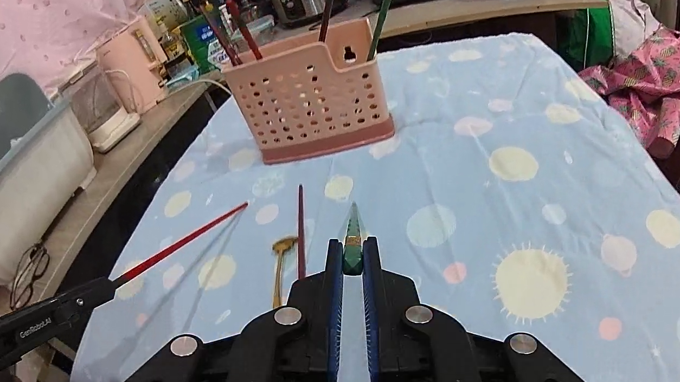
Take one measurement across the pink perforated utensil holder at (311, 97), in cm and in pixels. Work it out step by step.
Physical size ≈ 15.9 cm
Opposite edges: (293, 37), (322, 154)
Size in pixels = √((322 − 293)² + (154 − 37)²) = 121 px
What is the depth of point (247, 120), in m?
0.420
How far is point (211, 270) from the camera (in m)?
0.330
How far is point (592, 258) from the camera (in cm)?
21.5
